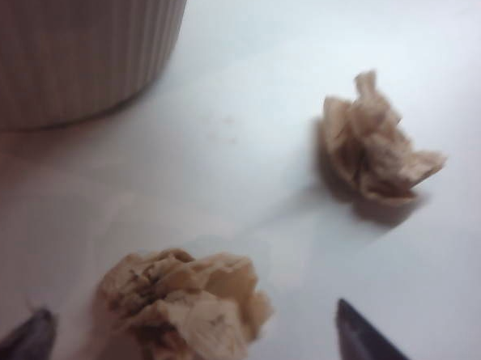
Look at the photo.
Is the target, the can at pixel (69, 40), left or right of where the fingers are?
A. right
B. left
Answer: B
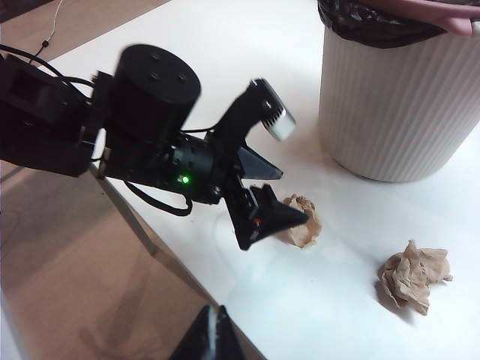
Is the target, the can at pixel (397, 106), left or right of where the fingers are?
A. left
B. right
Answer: B
